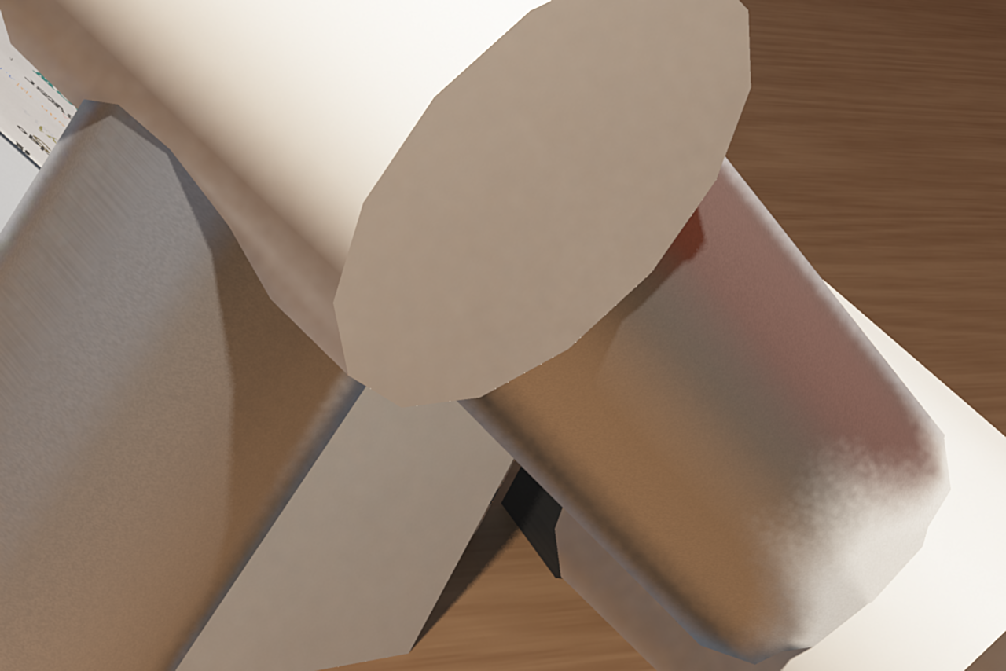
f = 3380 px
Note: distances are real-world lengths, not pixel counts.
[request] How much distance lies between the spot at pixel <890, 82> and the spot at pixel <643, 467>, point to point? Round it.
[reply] ~1.35 m
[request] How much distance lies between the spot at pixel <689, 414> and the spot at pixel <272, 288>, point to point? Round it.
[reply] ~0.12 m
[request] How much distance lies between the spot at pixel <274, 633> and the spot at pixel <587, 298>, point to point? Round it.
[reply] ~0.54 m
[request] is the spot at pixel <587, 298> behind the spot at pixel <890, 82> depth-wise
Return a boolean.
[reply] false
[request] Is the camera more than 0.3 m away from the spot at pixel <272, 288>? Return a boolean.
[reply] true
